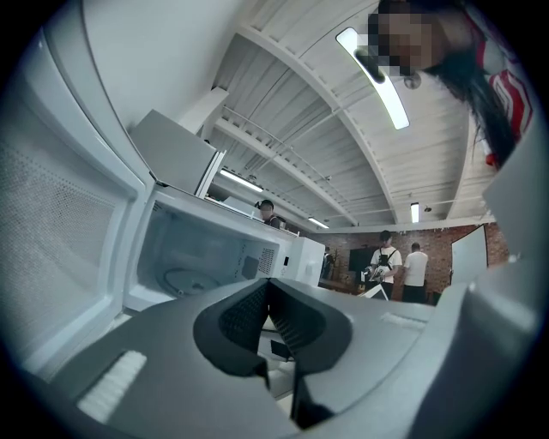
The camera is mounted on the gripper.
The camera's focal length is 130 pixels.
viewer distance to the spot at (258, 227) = 266 millimetres
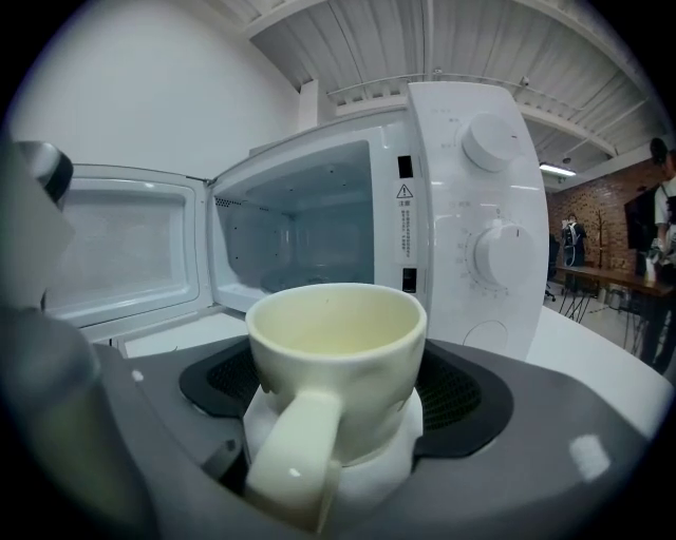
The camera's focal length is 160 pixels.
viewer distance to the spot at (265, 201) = 314 millimetres
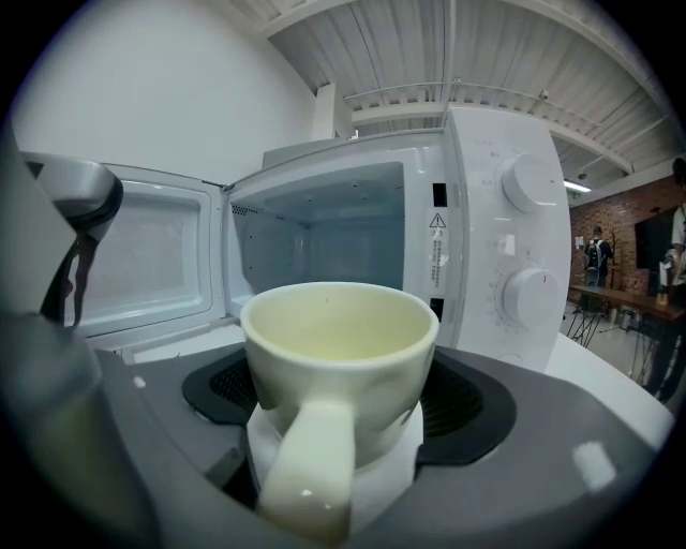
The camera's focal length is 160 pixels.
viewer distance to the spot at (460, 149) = 80 millimetres
